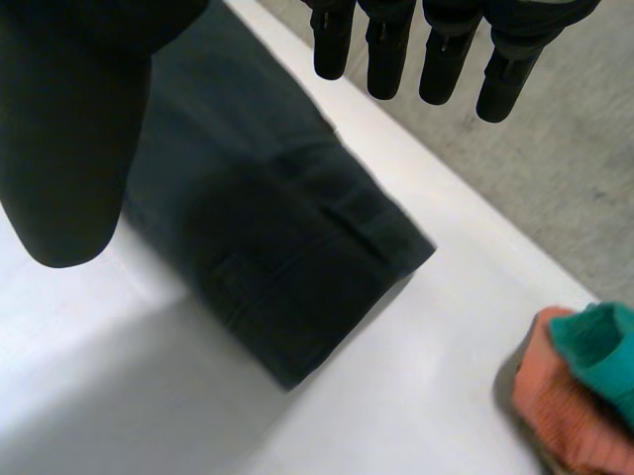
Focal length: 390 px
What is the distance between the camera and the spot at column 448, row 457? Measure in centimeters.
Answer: 22.8
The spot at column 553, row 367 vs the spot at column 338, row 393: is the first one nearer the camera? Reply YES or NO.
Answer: NO.
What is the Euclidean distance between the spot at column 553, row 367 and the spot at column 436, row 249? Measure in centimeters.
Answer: 15.8
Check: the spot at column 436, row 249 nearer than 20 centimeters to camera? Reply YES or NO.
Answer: NO.
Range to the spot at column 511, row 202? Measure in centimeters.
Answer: 59.6
